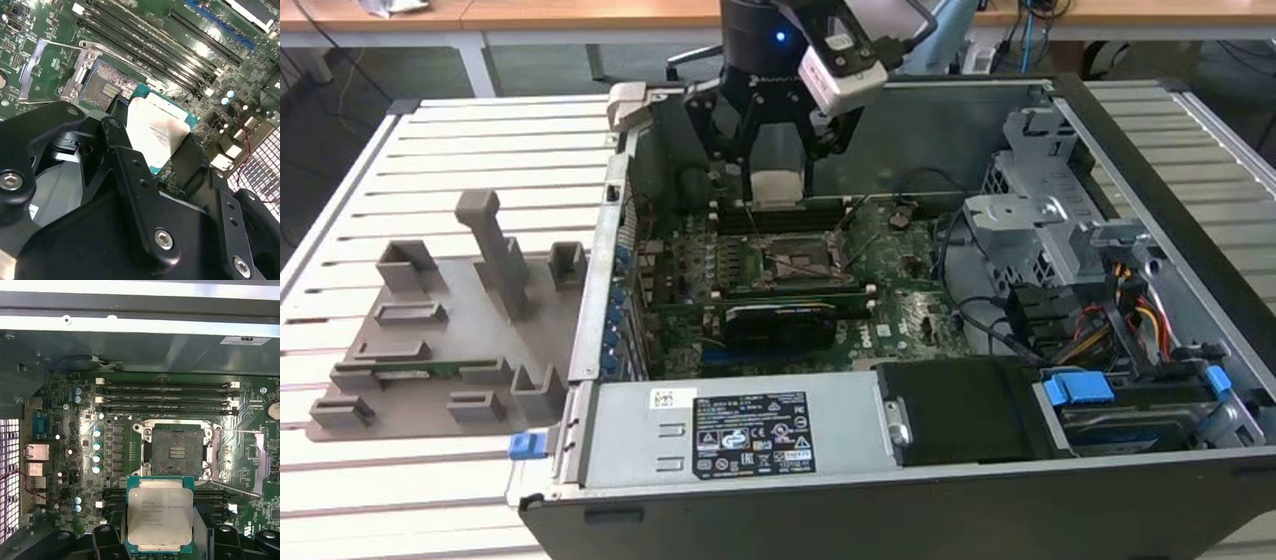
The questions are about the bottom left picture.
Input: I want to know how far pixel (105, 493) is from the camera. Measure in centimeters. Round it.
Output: 26 cm or so.
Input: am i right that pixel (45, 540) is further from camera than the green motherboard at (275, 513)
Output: nope
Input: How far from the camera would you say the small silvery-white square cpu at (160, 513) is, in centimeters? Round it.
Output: About 15 cm from the camera.
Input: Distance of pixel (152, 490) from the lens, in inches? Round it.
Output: 6 in from the camera.
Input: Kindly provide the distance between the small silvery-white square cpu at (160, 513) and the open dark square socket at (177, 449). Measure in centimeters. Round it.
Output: roughly 12 cm
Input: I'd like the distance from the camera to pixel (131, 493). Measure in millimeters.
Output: Roughly 151 mm from the viewpoint.
